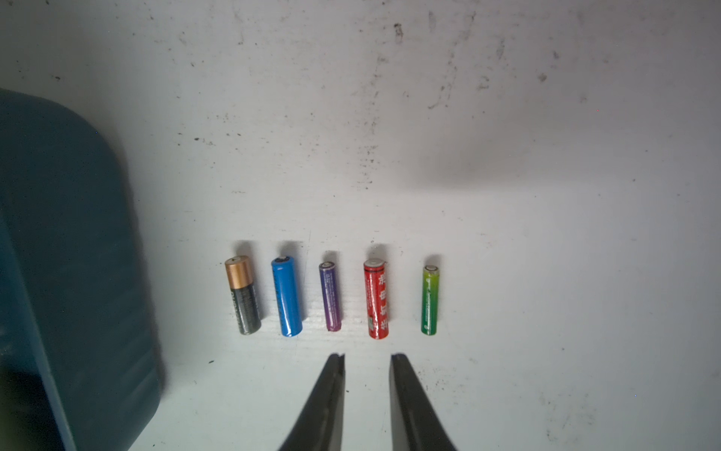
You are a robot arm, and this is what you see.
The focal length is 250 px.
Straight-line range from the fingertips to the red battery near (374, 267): 0.064 m.
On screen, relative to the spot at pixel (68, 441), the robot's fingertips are higher.
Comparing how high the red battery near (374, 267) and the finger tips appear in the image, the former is higher.
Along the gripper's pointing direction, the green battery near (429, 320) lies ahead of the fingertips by 0.058 m.
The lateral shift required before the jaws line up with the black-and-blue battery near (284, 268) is 0.048 m left.
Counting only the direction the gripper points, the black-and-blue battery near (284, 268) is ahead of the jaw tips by 0.065 m.
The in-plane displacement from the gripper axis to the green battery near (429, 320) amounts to 0.044 m right and 0.036 m down.
